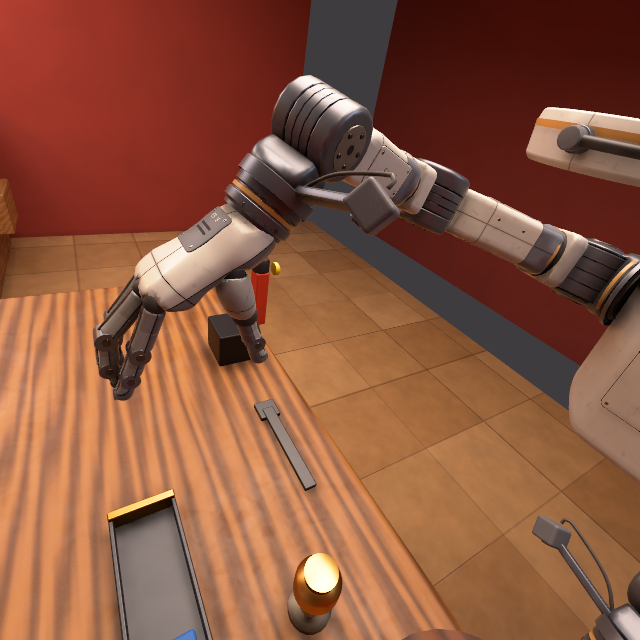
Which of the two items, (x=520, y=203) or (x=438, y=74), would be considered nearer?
(x=520, y=203)

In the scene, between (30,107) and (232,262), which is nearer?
(232,262)

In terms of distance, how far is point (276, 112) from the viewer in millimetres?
270

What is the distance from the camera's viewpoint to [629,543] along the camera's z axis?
1.55 metres

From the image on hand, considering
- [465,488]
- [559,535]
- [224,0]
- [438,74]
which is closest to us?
[559,535]

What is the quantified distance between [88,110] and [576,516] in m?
3.88

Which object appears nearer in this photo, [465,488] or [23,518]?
[23,518]

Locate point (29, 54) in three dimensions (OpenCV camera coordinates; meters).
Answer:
(-1.906, -1.742, 2.416)

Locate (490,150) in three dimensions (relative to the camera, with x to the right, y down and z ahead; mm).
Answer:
(1372, -1364, 2962)

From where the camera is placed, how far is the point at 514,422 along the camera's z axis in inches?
80.74

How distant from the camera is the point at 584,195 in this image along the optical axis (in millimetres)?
2459

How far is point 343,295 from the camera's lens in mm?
2972

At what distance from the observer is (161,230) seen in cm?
344.1

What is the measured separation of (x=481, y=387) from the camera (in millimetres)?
2264

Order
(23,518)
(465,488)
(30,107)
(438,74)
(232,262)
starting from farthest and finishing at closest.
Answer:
(438,74), (30,107), (465,488), (23,518), (232,262)

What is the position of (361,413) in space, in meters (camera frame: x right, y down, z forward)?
(0.217, 0.489, 1.925)

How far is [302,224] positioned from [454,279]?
1813 mm

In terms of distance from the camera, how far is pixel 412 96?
3.54 meters

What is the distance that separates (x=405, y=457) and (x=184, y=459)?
135.2 cm

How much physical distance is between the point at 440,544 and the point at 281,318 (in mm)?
1607

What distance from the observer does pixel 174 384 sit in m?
0.75

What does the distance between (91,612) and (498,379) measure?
94.12 inches

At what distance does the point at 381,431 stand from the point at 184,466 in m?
1.39
